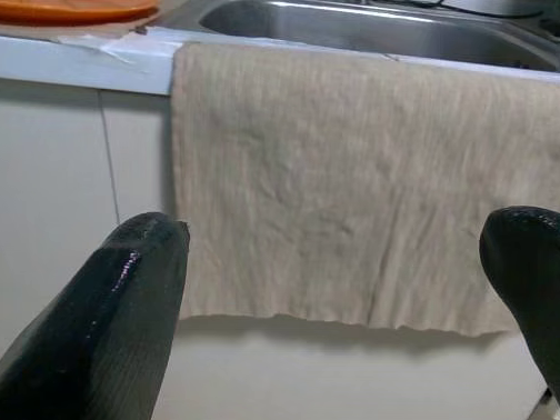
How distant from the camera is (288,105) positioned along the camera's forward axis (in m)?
0.37

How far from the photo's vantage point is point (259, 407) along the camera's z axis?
65.1 centimetres

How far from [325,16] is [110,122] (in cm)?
49.2

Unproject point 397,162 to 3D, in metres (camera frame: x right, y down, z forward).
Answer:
(0.102, -0.042, 0.384)

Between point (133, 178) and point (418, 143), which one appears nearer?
point (418, 143)

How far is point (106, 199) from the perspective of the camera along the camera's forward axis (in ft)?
1.54

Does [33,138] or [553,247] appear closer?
[553,247]

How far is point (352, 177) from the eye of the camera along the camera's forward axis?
392 mm

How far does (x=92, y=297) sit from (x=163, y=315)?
2.1cm

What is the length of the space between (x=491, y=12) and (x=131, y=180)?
761mm

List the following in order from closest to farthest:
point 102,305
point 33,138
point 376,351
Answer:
point 102,305
point 33,138
point 376,351

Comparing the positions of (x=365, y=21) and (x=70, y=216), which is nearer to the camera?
(x=70, y=216)

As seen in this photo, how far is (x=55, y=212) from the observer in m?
0.48

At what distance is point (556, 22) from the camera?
678mm

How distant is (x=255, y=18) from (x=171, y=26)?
311 mm

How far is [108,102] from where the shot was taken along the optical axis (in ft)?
1.34

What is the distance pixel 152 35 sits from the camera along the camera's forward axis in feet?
1.39

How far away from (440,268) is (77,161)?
1.224ft

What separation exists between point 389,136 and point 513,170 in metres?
0.12

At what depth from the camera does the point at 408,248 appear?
42.5 cm

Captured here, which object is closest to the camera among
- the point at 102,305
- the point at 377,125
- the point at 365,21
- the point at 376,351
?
the point at 102,305

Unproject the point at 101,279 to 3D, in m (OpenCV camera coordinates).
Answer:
(-0.027, 0.010, 0.069)

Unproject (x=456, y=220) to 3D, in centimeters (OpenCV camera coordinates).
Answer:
(16.4, 1.0, 40.8)
